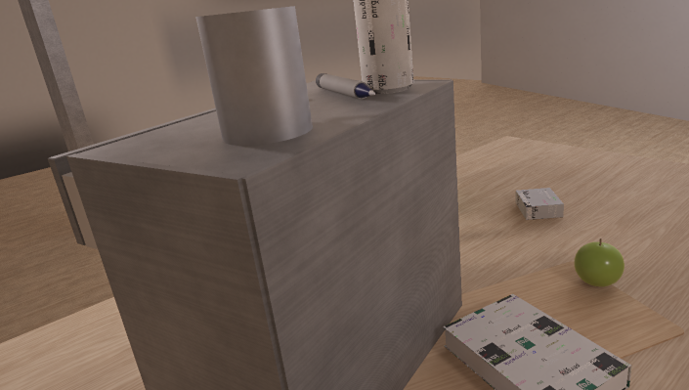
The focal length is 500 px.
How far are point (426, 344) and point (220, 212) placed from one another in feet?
1.204

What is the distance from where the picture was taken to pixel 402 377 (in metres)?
0.567

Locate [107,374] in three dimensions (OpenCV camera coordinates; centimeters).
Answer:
(-31.2, 23.7, 67.4)

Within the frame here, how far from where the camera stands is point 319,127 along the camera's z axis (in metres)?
0.442

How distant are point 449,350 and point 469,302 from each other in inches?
4.32

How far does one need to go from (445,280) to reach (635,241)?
39.9cm

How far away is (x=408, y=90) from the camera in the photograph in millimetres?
563

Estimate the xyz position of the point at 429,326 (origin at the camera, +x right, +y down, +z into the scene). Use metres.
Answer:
(0.107, 0.165, 0.616)

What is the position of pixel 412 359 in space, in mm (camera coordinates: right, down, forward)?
(81, 194, 586)

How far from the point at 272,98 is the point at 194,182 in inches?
3.67

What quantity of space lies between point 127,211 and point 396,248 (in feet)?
0.842

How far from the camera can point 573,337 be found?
0.569 meters

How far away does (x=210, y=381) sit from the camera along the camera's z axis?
454 mm

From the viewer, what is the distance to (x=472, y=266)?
0.807m

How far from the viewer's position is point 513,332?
591 mm

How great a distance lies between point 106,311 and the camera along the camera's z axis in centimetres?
82.4

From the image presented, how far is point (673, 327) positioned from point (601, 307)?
86mm

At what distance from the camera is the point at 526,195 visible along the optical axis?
0.974 meters
